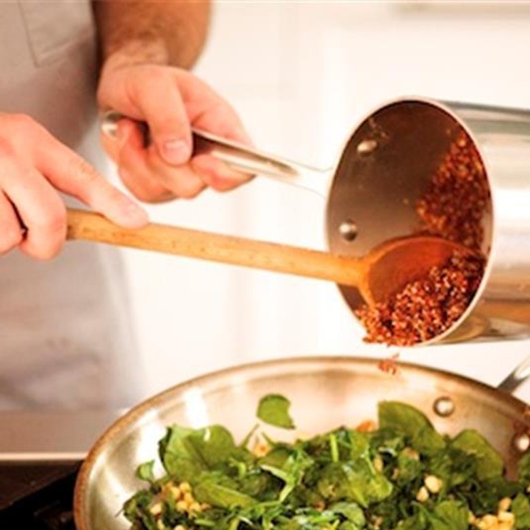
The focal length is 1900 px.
### How far back from the lens is the wooden spoon located at 282,257?
(1) 31 inches
(2) 22 inches
(3) 16 inches
(4) 43 inches
(4)

